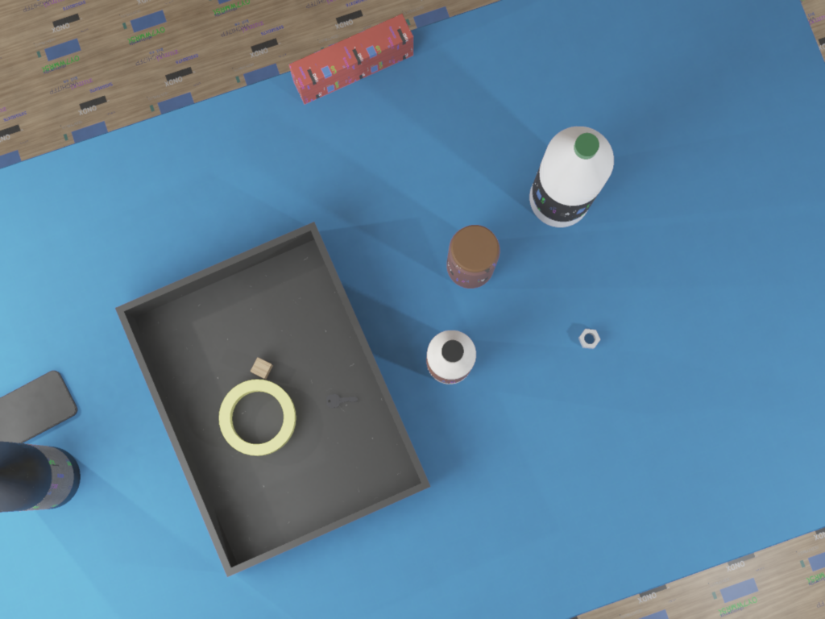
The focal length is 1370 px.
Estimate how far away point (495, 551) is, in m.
1.923
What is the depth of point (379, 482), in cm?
193.2
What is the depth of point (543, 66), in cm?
201.2
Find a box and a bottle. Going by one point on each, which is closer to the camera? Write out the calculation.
Box: pixel (352, 59), depth ≈ 192.4 cm
Bottle: pixel (570, 176), depth ≈ 172.9 cm
Comparison: 172.9 < 192.4
Answer: bottle
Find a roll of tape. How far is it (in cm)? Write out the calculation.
Pixel: (230, 408)
Edge pixels: (230, 391), (284, 444)
Apparent span = √((284 - 230)² + (444 - 391)²) = 76 px
Physical span ≈ 10.7 cm
Distance from the camera = focal length × physical span / apparent span = 1370 × 10.7 / 76 = 192.9 cm
